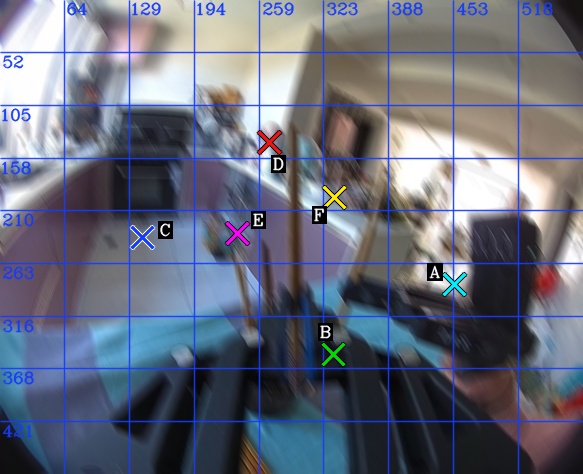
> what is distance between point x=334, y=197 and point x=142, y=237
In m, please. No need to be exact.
Point x=334, y=197 and point x=142, y=237 are 1.8 meters apart.
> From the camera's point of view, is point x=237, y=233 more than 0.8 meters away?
Yep
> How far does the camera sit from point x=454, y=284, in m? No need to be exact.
Relative to the camera, point x=454, y=284 sits at a depth of 3.2 meters.
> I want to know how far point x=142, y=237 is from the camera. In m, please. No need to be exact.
The distance between the lens and point x=142, y=237 is 1.8 meters.
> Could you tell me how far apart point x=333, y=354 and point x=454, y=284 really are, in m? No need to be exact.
The 3D distance between point x=333, y=354 and point x=454, y=284 comes to 4.3 meters.
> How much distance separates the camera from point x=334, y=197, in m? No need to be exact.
Along the camera's viewing axis, point x=334, y=197 is 1.2 meters out.
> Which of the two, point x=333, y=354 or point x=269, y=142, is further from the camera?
Between point x=333, y=354 and point x=269, y=142, the one lying at greater depth is point x=269, y=142.
